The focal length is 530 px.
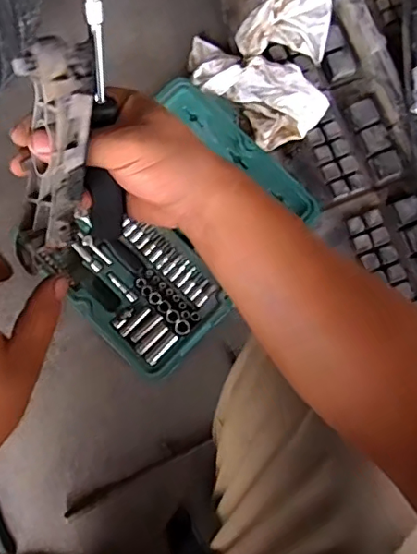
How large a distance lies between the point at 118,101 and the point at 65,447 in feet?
1.761

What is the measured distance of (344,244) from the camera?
0.787 metres

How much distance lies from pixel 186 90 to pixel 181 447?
510mm

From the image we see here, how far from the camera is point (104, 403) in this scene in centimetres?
73.2

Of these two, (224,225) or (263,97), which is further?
(263,97)

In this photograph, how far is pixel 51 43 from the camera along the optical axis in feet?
0.874

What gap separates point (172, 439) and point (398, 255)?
0.427m

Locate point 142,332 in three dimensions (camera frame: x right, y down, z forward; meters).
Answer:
(-0.089, 0.075, 0.714)

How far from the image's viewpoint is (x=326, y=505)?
40.8cm

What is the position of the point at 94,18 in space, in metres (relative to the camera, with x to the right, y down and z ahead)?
(-0.062, -0.140, 0.280)

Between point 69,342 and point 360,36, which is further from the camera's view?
point 360,36

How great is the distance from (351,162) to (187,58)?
296 millimetres

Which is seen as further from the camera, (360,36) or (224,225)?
(360,36)

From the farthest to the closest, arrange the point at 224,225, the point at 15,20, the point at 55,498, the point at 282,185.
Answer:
1. the point at 282,185
2. the point at 55,498
3. the point at 15,20
4. the point at 224,225

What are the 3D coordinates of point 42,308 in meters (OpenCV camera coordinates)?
(-0.095, 0.018, 0.298)

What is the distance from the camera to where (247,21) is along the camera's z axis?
0.786m

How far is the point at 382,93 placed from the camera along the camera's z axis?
0.810 metres

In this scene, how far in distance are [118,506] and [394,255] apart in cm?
51.7

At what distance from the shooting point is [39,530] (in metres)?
0.693

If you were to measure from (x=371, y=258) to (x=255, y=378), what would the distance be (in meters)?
0.383

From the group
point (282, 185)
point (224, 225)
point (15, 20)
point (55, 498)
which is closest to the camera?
point (224, 225)

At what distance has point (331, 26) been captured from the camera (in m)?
0.804

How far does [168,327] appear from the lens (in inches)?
28.26
